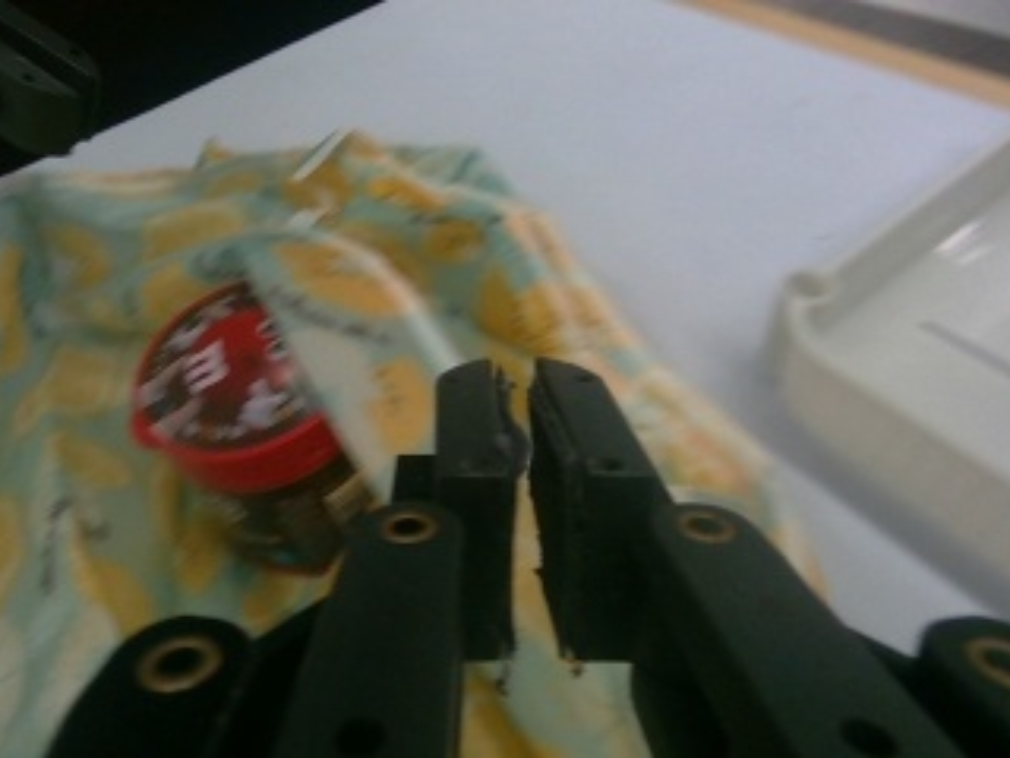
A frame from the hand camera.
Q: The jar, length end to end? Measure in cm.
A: 8.4 centimetres
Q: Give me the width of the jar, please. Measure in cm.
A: 3.7 centimetres
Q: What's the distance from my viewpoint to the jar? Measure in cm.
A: 17.3 centimetres
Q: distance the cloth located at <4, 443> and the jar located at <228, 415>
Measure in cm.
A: 12.5 centimetres
